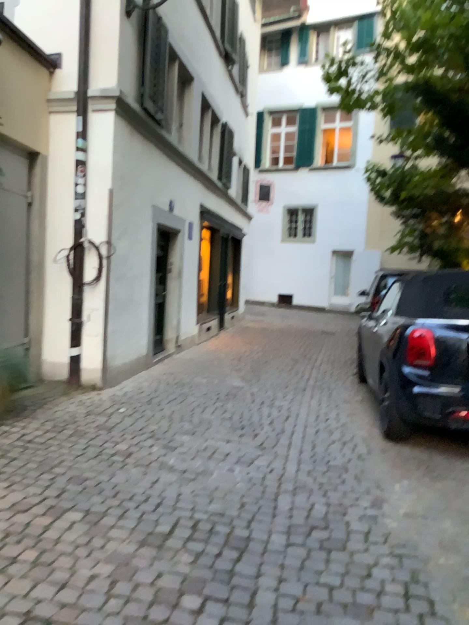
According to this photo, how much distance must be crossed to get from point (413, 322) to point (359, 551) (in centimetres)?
204

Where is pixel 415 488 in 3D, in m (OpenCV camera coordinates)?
(1.15, 1.15, 3.27)

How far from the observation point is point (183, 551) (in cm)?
240

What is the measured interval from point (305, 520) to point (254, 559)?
0.50 metres

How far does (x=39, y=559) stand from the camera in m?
2.24

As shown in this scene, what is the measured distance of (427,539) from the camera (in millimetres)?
2623

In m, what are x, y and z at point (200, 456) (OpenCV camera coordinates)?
(-0.23, 1.06, 3.64)

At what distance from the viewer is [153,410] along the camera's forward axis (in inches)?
183

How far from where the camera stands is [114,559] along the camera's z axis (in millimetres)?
2293

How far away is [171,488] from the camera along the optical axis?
3.07 m

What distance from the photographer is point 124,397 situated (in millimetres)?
4988

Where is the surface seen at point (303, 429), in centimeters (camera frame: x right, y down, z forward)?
(60, 107, 446)

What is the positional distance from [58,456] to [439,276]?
3223 millimetres

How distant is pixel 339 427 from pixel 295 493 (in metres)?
1.53

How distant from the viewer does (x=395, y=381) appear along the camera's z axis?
13.0 feet

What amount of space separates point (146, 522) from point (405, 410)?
2163mm

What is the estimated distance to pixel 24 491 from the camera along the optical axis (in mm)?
2887
